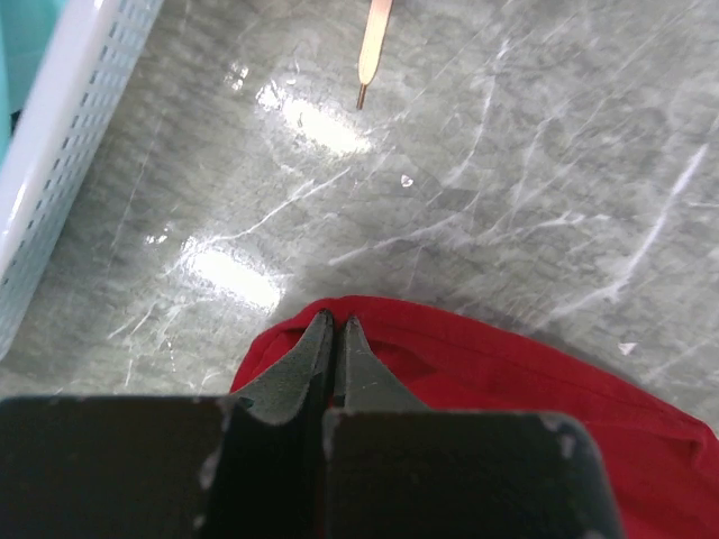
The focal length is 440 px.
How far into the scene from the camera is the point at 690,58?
0.240m

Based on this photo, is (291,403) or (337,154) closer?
(291,403)

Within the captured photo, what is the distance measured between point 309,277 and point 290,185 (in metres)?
0.056

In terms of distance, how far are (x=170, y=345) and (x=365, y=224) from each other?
14.6cm

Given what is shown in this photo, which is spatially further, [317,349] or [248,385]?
[317,349]

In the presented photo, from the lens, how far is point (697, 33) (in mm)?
238

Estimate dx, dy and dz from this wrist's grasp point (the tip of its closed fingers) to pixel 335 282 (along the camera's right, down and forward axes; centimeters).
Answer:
(-0.8, -1.2, 12.0)

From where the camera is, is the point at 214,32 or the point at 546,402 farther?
the point at 546,402

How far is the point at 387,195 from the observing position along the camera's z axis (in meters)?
0.258

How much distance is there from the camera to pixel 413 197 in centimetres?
25.8

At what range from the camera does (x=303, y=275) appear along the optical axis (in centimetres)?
26.8

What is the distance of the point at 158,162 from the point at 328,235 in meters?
0.107

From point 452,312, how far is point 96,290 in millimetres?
221

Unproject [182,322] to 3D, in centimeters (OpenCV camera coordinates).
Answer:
(-11.0, 3.2, 27.5)

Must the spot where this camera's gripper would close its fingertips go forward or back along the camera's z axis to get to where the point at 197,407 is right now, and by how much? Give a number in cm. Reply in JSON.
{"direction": "back", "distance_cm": 11.6}

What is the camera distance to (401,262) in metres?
0.266

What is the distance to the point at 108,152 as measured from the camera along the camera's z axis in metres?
0.252

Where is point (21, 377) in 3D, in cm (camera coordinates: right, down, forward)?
(-22.0, 6.9, 28.4)

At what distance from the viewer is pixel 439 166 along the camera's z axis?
25.4cm

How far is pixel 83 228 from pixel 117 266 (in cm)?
2.9

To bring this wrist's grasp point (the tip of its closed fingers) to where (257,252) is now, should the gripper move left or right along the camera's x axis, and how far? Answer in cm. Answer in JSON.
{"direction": "left", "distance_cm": 5.4}

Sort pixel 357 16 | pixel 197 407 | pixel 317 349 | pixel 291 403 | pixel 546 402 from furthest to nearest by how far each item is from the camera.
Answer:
pixel 546 402 > pixel 357 16 > pixel 317 349 > pixel 291 403 > pixel 197 407

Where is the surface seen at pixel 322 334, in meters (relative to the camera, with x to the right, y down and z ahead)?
(-0.010, 0.017, 0.121)

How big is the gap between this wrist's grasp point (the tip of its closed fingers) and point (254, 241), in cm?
13.2

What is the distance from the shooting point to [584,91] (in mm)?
244

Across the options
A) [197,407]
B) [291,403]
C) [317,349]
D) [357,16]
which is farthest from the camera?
[357,16]

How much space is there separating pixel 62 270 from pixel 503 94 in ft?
0.925
